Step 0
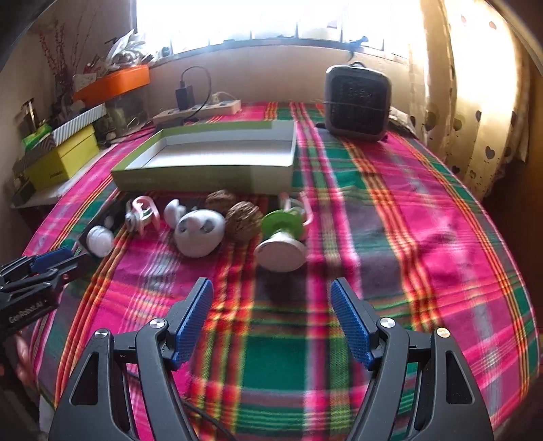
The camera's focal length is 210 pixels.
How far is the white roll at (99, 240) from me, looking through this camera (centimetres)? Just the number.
15.0
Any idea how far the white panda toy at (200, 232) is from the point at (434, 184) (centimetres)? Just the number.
31.2
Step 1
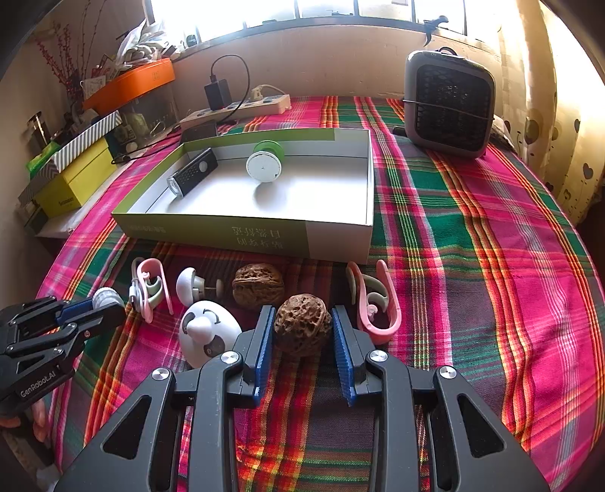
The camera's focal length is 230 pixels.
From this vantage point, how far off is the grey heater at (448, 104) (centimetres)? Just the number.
18.6
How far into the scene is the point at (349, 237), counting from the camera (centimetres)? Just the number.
13.1
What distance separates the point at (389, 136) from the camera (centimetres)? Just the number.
27.2
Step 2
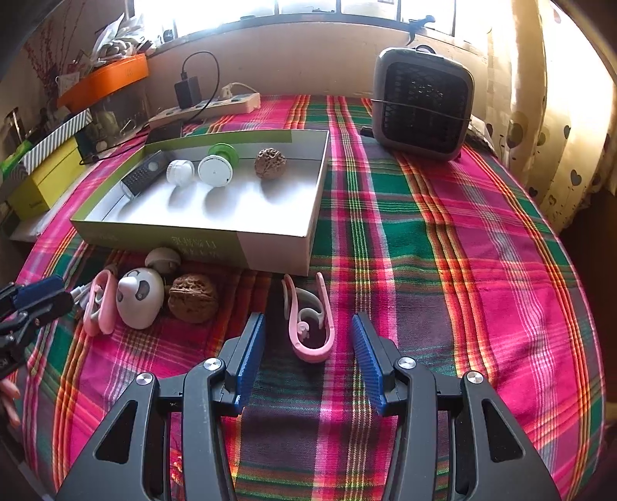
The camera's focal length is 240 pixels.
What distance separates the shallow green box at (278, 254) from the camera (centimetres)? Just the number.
13.2
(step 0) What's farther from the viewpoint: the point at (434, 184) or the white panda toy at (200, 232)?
point at (434, 184)
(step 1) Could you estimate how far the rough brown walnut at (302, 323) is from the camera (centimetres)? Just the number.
10.6
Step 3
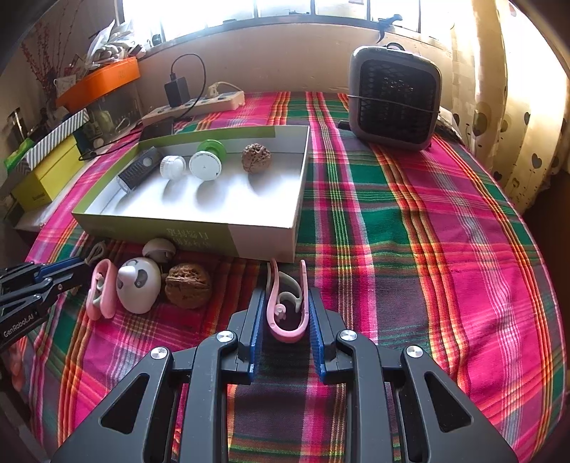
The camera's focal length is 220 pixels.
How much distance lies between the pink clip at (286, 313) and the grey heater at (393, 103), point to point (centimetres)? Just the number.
25.2
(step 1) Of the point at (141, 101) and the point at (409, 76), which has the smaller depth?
point at (409, 76)
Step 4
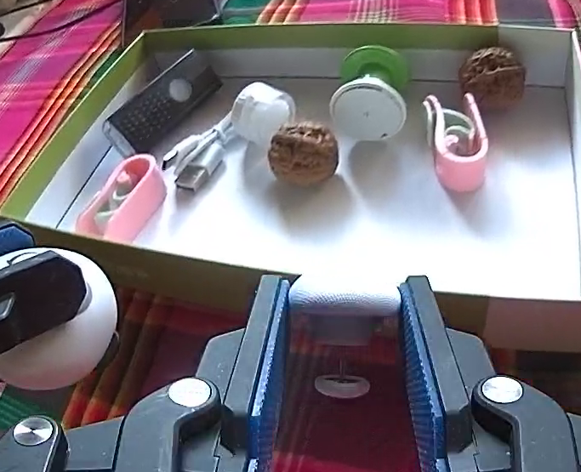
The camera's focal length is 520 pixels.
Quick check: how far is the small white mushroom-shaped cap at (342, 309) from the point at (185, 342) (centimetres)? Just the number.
9.9
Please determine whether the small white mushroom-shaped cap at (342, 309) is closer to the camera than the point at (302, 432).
yes
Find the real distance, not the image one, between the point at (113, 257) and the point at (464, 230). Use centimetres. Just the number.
13.7
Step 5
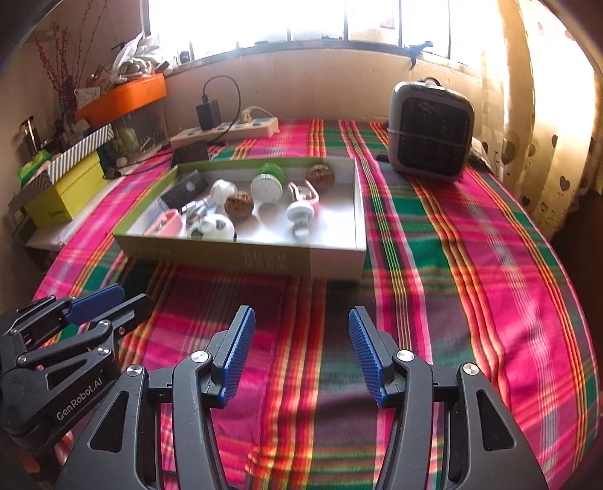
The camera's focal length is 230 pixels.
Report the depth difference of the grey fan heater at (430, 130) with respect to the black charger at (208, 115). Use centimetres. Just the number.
-19.1
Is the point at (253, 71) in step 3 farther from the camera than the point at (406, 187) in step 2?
yes
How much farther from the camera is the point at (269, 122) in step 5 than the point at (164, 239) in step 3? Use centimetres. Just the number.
28.7
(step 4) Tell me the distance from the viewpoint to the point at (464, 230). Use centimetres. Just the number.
19.7
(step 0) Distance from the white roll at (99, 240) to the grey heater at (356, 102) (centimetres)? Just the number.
39.9
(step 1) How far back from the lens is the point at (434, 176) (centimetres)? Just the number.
20.8
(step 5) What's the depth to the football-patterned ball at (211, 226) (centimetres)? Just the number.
19.6
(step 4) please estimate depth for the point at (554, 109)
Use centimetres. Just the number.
22.3
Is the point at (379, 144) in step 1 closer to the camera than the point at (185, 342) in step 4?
no
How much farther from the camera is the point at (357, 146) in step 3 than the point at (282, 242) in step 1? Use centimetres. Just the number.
9.8
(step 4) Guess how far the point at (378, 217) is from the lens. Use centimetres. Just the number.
21.1
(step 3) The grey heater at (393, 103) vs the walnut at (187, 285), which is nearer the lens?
walnut
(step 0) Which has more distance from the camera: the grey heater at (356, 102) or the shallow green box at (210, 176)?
grey heater
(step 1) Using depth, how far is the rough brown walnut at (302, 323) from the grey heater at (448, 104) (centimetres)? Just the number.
27.8
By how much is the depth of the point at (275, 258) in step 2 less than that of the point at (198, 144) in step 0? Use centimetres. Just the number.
18.6
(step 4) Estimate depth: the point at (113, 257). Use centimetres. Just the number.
19.4
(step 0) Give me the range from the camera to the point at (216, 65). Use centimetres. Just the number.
50.0
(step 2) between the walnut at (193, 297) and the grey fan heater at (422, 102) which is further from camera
grey fan heater
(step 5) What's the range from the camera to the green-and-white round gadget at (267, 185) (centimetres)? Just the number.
23.4
